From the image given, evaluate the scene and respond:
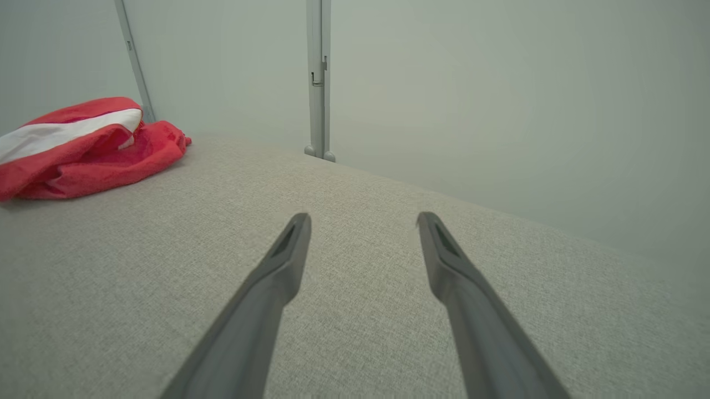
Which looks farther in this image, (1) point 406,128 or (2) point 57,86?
(2) point 57,86

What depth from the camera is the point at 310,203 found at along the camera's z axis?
0.998 ft

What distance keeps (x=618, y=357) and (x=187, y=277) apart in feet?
1.008

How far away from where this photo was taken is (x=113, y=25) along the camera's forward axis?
950 mm

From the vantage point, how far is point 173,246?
23.7cm

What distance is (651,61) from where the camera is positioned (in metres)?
0.383

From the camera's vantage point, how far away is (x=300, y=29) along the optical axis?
661mm

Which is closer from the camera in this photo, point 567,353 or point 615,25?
point 567,353

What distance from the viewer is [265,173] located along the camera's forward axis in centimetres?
37.1

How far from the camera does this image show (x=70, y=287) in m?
0.202

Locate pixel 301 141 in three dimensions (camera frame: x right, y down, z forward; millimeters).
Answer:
(-156, -169, 809)

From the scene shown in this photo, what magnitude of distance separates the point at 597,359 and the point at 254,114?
0.918m

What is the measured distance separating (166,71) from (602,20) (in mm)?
1253

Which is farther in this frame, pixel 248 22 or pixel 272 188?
pixel 248 22

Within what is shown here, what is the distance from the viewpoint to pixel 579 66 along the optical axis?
43.1 centimetres

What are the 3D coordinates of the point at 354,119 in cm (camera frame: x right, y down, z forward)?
(-0.1, -20.1, 69.8)

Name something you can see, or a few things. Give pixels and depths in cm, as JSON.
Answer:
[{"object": "garment", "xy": [83, 143], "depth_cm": 29.2}]

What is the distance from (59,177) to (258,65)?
1.980 ft
